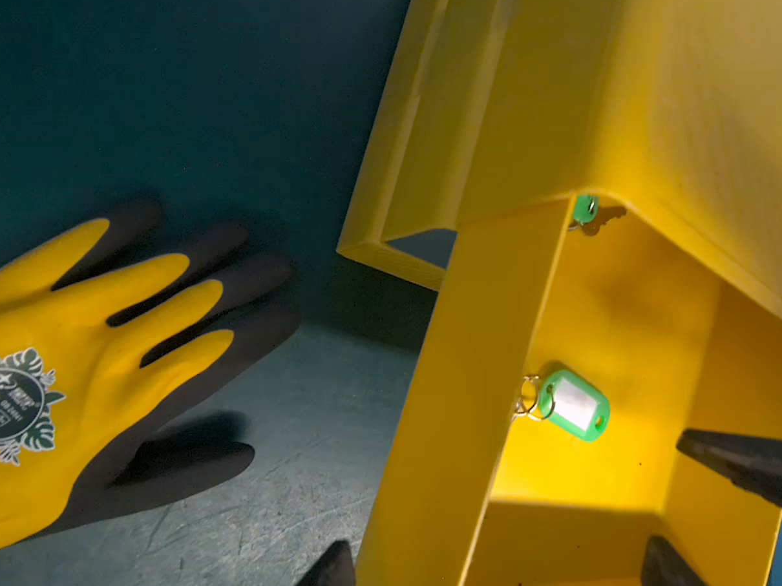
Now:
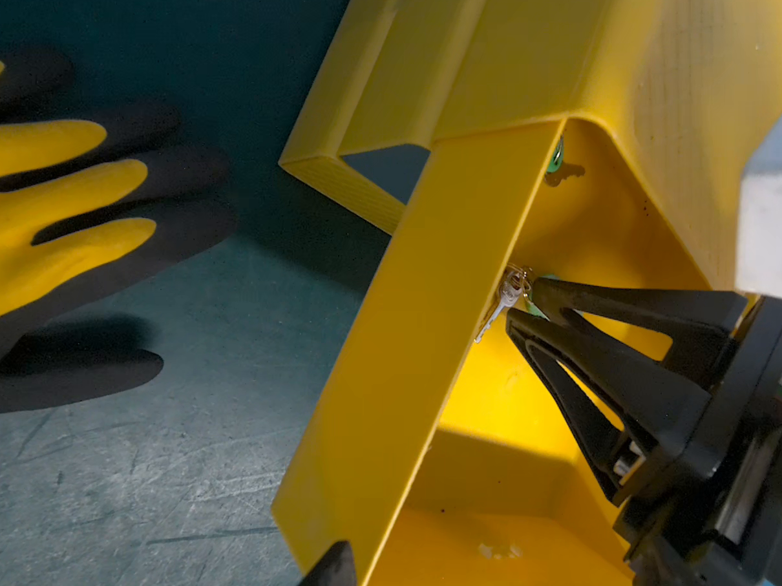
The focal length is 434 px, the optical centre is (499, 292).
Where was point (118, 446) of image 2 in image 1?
[226, 530]
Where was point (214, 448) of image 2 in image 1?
[308, 522]
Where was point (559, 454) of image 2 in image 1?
[642, 507]
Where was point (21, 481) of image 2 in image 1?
[152, 569]
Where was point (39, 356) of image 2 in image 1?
[155, 459]
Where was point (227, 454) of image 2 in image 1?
[319, 527]
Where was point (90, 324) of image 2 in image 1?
[193, 423]
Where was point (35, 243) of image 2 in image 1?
[142, 365]
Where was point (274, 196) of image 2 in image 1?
[336, 280]
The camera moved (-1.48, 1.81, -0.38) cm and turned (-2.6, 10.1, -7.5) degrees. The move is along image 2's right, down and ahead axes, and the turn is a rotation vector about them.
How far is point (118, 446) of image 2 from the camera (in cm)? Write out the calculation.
Match in image 1: (226, 530)
Lens distortion: small, but non-square pixels can throw off triangulation
Estimated depth ~ 22.4 cm
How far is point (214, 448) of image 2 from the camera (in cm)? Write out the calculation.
Match in image 1: (308, 522)
Lens distortion: small, but non-square pixels can throw off triangulation
Estimated depth ~ 25.7 cm
